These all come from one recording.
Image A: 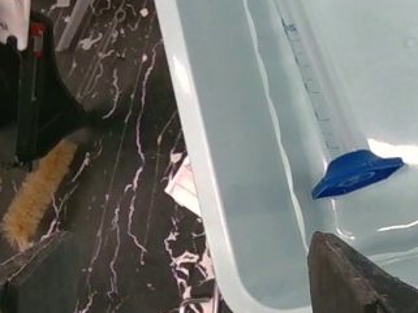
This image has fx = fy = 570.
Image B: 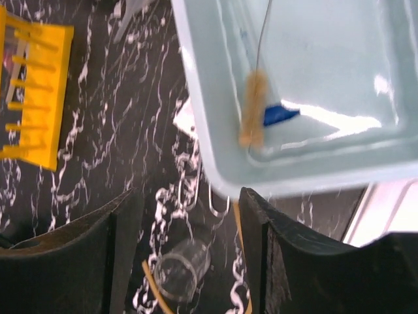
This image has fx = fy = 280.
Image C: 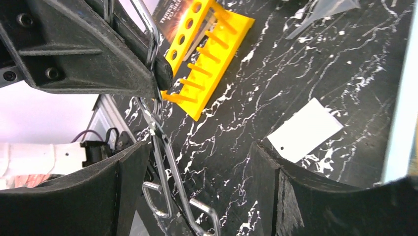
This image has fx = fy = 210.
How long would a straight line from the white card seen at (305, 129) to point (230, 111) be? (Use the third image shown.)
~14.4 cm

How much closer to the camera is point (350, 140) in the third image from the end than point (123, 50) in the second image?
5.7 cm

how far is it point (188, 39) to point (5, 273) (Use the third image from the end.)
~17.9 cm

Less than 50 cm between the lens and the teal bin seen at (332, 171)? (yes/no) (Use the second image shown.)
yes

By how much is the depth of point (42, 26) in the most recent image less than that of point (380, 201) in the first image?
23.5 cm

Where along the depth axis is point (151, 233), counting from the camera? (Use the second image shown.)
~43.1 cm

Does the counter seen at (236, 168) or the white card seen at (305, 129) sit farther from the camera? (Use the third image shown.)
the counter

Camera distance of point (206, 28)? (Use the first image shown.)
~29.4 cm

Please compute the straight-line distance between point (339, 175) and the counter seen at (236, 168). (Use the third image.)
~16.6 cm

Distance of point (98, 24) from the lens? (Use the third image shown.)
~10.4 cm

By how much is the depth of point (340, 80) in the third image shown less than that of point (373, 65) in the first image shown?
5.6 cm

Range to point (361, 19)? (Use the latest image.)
~30.5 cm

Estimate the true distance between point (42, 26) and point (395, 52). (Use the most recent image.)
~37.2 cm

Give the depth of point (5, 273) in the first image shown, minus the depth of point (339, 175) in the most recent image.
-18.5 cm

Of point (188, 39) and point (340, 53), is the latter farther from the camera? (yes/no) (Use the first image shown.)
yes

